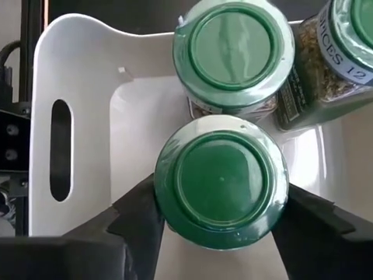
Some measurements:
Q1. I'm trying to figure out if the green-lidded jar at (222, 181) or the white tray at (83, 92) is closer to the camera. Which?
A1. the green-lidded jar

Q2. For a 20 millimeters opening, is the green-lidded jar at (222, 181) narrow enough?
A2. no

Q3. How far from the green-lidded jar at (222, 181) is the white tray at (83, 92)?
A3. 12.6 centimeters

